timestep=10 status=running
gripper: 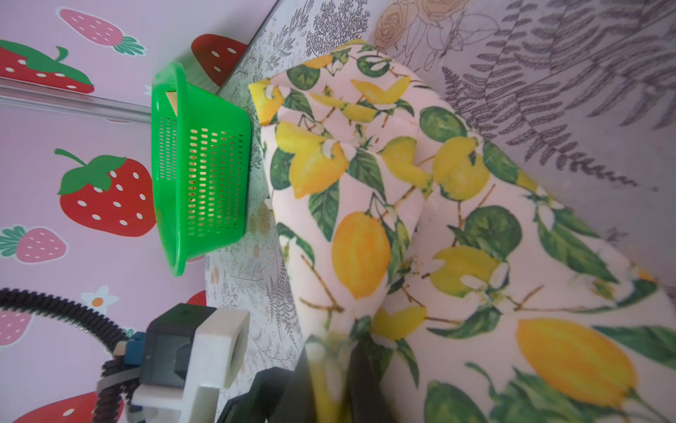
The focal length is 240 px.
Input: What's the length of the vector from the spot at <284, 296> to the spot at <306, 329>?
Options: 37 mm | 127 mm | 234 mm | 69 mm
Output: 234 mm
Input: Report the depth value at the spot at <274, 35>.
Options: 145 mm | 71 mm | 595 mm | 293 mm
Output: 293 mm
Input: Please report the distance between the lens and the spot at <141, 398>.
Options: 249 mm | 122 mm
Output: 122 mm
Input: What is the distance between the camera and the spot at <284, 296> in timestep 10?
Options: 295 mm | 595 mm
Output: 295 mm
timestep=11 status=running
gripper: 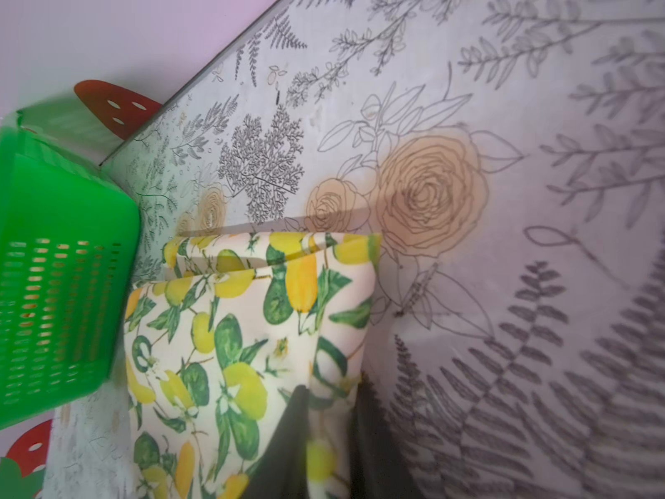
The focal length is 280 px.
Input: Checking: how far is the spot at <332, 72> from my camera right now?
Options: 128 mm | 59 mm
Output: 128 mm
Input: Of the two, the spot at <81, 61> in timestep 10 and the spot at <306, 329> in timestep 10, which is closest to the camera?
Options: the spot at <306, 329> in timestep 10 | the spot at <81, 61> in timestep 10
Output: the spot at <306, 329> in timestep 10
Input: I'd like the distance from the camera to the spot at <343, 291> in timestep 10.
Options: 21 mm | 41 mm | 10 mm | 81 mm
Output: 81 mm
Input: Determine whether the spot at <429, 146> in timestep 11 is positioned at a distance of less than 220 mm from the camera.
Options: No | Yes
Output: Yes
